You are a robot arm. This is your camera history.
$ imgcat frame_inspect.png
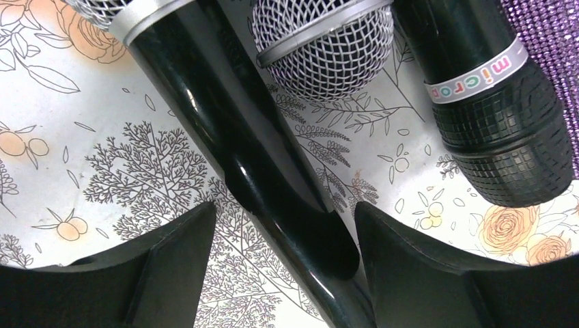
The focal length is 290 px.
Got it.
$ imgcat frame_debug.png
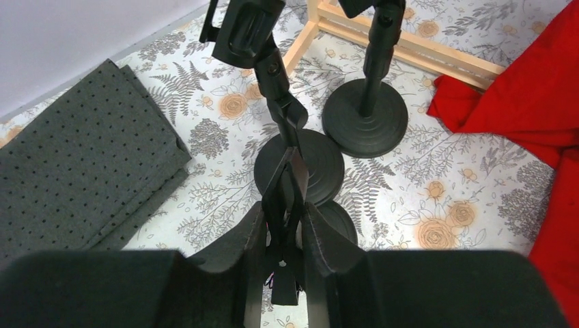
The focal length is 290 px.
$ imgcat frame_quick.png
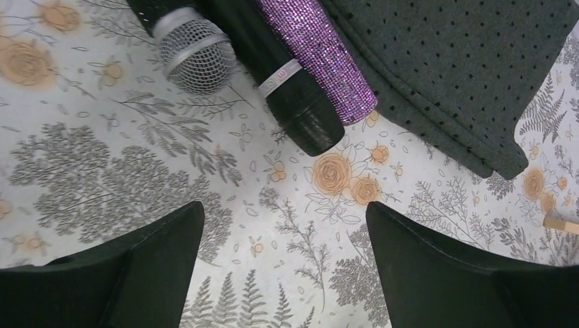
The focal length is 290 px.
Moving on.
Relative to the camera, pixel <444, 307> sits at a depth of 7.6 cm.
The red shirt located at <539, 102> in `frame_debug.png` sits 31.4 cm from the camera.
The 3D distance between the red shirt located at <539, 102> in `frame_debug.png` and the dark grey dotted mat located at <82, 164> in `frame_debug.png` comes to 57.7 cm.
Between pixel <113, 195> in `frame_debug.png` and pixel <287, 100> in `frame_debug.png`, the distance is 28.7 cm.
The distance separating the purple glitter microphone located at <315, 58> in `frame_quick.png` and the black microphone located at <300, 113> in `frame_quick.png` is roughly 4.6 cm.
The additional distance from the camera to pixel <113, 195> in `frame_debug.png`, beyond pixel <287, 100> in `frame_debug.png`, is 14.7 cm.
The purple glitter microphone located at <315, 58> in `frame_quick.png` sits 22.4 cm from the camera.
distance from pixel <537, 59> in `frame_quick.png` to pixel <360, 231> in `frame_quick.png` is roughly 28.4 cm
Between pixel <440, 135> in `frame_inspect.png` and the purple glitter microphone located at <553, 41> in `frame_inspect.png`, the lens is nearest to the purple glitter microphone located at <553, 41> in `frame_inspect.png`.
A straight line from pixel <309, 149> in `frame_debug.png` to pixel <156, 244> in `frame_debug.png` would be 23.2 cm long.
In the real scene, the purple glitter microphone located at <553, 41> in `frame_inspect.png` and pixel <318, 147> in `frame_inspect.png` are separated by 10.4 cm, point to point.
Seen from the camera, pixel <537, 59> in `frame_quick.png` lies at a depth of 32.9 cm.
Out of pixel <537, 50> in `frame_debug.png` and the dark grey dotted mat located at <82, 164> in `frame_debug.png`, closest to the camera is pixel <537, 50> in `frame_debug.png`.
